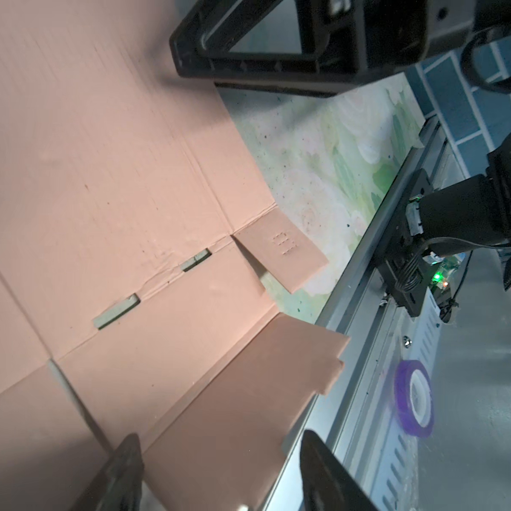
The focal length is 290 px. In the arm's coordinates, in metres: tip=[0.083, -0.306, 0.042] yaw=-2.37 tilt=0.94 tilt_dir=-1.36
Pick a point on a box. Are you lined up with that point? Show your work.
Box: at (38, 174)
Where the gripper would land if lowered vertically: (178, 433)
Error right in the image: about -0.060 m
Error up in the image: about 0.090 m
Image right, in the arm's axes = (cos(yaw), sin(yaw)) = (cos(-2.37), sin(-2.37)) = (-0.717, -0.697)
Image up, in the arm's axes = (-sin(yaw), cos(yaw)) = (0.697, -0.717)
Move = error right * image right + error up * image up = -0.060 * (-0.717, -0.697) + 0.090 * (0.697, -0.717) = (0.106, -0.023) m
Target = tip + move = (0.083, -0.306) + (0.106, -0.023) = (0.189, -0.329) m
Distance to move = sqrt(0.106^2 + (-0.023)^2) = 0.108 m
Lined up (within 0.02 m)? 0.108 >= 0.02, so no
